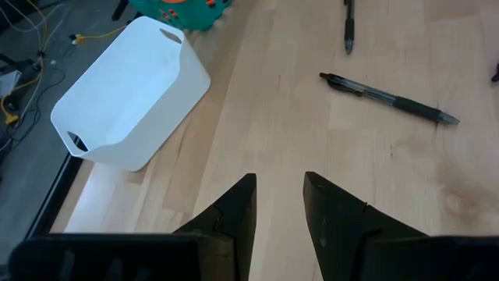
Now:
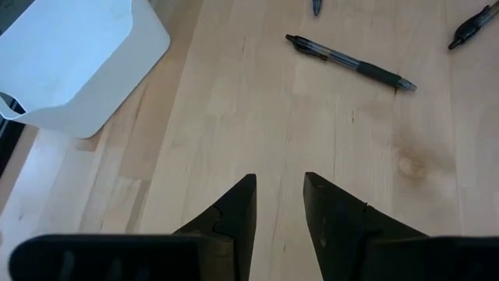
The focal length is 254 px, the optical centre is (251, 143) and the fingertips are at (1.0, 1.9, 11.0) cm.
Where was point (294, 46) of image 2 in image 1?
[328, 83]
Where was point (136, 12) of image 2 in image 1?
[182, 58]
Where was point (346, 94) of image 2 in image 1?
[383, 129]
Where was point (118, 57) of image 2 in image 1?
[166, 98]
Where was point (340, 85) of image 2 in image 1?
[377, 120]
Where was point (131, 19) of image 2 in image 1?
[178, 63]
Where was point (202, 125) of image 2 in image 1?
[240, 159]
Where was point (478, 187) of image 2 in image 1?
out of view
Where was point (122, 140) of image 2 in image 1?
[165, 174]
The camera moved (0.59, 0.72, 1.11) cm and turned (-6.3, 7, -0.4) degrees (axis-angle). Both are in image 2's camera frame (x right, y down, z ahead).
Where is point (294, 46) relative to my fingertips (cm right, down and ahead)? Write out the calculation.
In image 1: (328, 83)
Lens distortion: small
Corrected for the turn = (328, 83) rotated by (6.3, -7, 0.4) degrees = (298, 55)
Disparity in y = 55 - 46 = 9 px, too small to triangulate
Estimated depth: about 27.9 cm
Right of the camera = (x - centre x) * depth / focal length = (294 - 251) * 27.9 / 254 = 4.7 cm
Down from the camera = (y - centre y) * depth / focal length = (46 - 143) * 27.9 / 254 = -10.7 cm
Offset = (right, down, depth) - fingertips = (4.7, -10.7, 27.9) - (1.0, 1.9, 11.0) = (3.7, -12.6, 16.9) cm
Is that point where the fingertips would close? no
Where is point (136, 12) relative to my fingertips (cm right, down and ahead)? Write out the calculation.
In image 1: (182, 58)
Lens distortion: small, but the point shifts too little to triangulate reliably
Estimated depth: about 27.5 cm
Right of the camera: about -12.7 cm
Down from the camera: about -14.4 cm
Offset = (right, down, depth) - fingertips = (-12.7, -14.4, 27.5) - (1.0, 1.9, 11.0) = (-13.7, -16.3, 16.5) cm
Is that point where the fingertips would close? no
